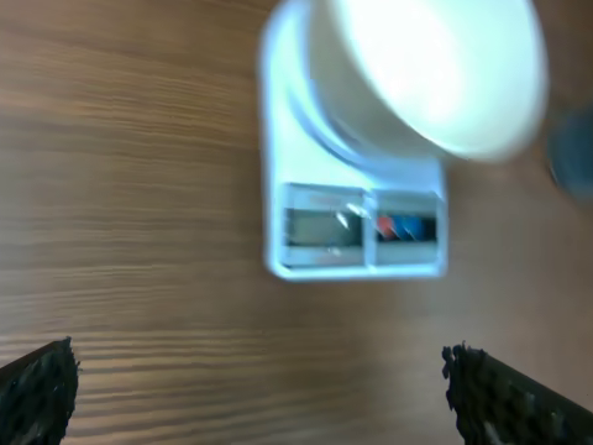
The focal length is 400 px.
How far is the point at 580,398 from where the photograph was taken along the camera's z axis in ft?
1.367

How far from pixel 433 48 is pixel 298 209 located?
162mm

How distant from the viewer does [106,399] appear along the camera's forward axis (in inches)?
8.37

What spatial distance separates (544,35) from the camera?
48.2 cm

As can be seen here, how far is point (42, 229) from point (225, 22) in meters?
0.185

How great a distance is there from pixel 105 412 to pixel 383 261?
0.203 meters

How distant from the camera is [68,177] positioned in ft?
0.716

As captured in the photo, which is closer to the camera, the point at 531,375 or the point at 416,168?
the point at 416,168

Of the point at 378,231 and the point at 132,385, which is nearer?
the point at 132,385

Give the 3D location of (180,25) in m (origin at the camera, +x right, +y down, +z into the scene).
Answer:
(-0.078, -0.133, 0.264)

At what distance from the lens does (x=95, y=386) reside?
0.211 meters

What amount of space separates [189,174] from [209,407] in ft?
0.473

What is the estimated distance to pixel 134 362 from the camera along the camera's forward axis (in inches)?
8.73

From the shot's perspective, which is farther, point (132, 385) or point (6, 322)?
point (132, 385)

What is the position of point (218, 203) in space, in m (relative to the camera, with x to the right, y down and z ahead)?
(-0.052, -0.013, 0.260)

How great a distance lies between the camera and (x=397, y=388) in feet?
1.013

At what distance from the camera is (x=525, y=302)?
0.396 m

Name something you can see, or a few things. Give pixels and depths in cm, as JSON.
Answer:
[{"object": "scale", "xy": [356, 235], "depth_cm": 28.6}]
